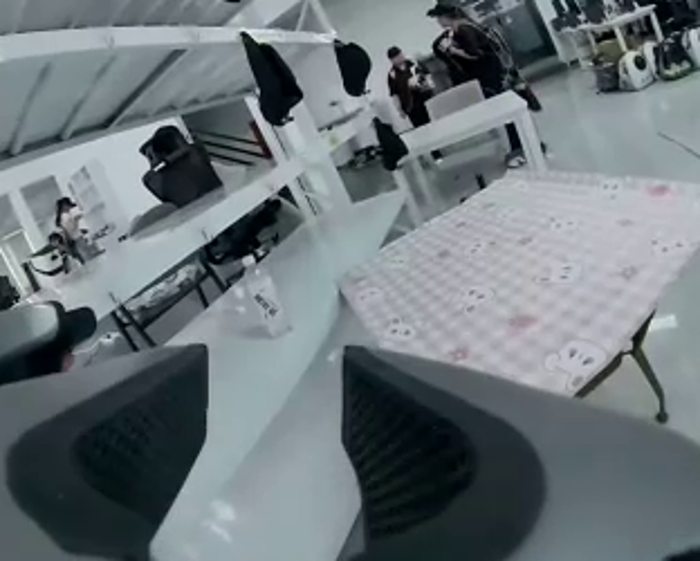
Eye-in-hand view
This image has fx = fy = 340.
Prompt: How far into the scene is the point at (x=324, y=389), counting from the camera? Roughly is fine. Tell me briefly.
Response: The point at (x=324, y=389) appears at a camera distance of 740mm.

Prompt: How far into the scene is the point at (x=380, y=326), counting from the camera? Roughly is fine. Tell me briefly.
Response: The point at (x=380, y=326) appears at a camera distance of 747mm.

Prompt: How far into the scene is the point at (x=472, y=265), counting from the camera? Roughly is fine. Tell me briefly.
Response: The point at (x=472, y=265) appears at a camera distance of 798mm.

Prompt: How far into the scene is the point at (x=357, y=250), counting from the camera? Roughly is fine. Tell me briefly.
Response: The point at (x=357, y=250) appears at a camera distance of 1257mm.

